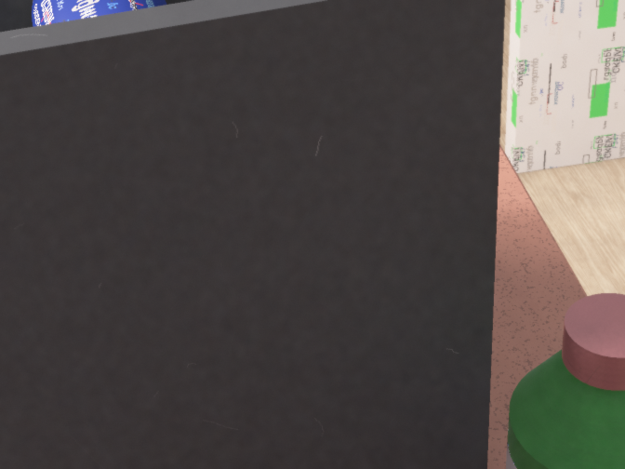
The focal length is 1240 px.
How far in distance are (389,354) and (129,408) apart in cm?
8.9

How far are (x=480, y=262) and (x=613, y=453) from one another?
79 mm

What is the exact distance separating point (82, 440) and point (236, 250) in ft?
0.282

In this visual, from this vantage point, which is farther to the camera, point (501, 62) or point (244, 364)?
point (244, 364)

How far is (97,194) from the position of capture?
0.359 m

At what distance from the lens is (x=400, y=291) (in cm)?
41.1

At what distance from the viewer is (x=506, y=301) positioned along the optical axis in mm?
577

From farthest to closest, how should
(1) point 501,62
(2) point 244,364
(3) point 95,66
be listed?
1. (2) point 244,364
2. (1) point 501,62
3. (3) point 95,66

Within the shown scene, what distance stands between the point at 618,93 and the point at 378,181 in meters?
1.658

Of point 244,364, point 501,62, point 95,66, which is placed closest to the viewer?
point 95,66

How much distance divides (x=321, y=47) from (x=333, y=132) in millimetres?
29

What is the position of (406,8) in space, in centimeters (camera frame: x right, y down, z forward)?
(2.7, -6.4, 35.1)

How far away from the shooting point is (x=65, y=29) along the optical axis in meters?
0.337

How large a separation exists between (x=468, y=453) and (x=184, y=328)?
133 mm

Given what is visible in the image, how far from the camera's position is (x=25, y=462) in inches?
16.09

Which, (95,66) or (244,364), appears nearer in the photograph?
(95,66)

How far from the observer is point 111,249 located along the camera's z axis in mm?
371

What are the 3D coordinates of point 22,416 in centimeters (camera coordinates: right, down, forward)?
(-9.2, 5.8, 39.8)

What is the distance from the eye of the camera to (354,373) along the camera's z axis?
426mm

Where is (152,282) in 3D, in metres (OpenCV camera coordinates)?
(-0.049, 0.015, 0.381)

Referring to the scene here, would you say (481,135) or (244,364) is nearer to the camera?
(481,135)

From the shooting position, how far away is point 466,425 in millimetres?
456

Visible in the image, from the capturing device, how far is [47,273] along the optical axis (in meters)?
0.369
